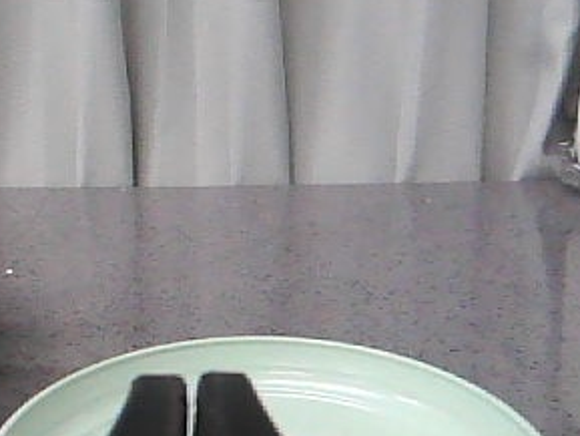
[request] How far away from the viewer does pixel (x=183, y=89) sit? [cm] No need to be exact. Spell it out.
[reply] eighty-one centimetres
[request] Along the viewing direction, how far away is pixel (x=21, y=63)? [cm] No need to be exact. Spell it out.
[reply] seventy-nine centimetres
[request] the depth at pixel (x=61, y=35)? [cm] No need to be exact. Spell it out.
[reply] seventy-eight centimetres
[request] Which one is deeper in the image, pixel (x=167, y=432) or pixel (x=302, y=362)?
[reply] pixel (x=302, y=362)
